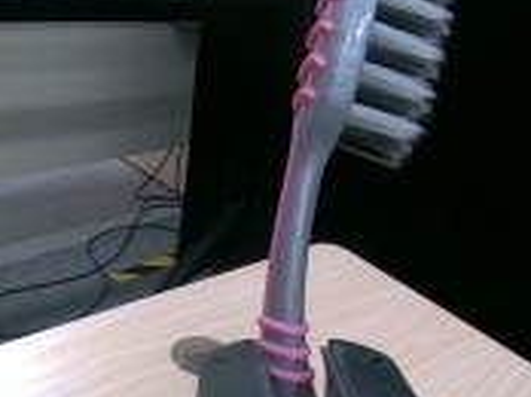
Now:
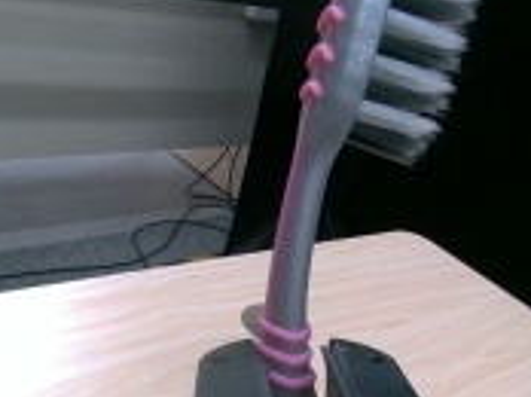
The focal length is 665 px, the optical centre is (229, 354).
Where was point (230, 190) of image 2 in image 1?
[178, 188]
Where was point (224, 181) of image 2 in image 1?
[172, 180]
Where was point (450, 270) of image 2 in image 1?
[364, 277]
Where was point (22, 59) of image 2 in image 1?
out of view
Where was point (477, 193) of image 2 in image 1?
[402, 183]
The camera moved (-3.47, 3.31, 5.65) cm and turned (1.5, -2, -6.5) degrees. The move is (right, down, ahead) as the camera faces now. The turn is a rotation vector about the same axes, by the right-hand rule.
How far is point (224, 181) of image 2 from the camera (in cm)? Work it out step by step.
Match in image 1: (172, 180)
Lens distortion: small
Corrected for the turn = (172, 180) rotated by (-1.5, 2, 6.5) degrees = (214, 195)
Parallax in y = 195 - 181 = 14 px
Pixels from centre = 195 - 354 = -159 px
Depth = (focal length * move down - pixels from centre * move ahead) / parallax = (665 * 3.31 - (-159) * 5.65) / 14 = (2201.15 - (-898.35)) / 14 = 3099.5 / 14 = 221.4 cm
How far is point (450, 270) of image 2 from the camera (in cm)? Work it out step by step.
Match in image 1: (364, 277)
Lens distortion: small
Corrected for the turn = (364, 277) rotated by (-1.5, 2, 6.5) degrees = (395, 311)
Parallax in x = 395 - 450 = -55 px
Pixels from centre = 395 - 229 = 166 px
Depth = (focal length * move right - pixels from centre * move ahead) / parallax = (665 * (-3.47) - 166 * 5.65) / (-55) = (-2307.55 - 937.9) / (-55) = -3245.45 / (-55) = 59.0 cm
